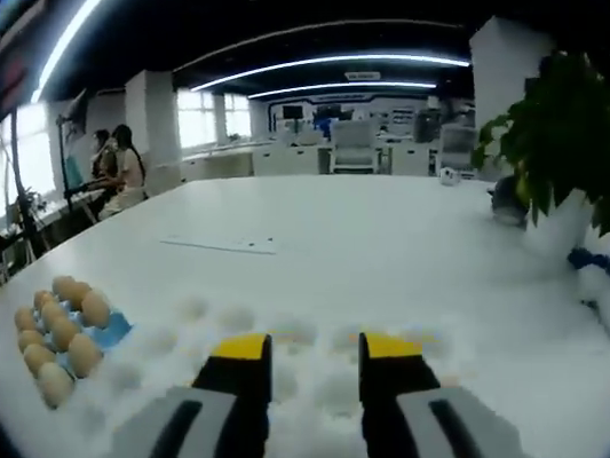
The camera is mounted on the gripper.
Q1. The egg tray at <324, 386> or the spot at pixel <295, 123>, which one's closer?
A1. The egg tray at <324, 386>

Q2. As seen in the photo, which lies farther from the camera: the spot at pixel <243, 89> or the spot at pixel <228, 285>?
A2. The spot at pixel <243, 89>

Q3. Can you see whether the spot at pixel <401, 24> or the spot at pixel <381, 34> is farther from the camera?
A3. The spot at pixel <381, 34>

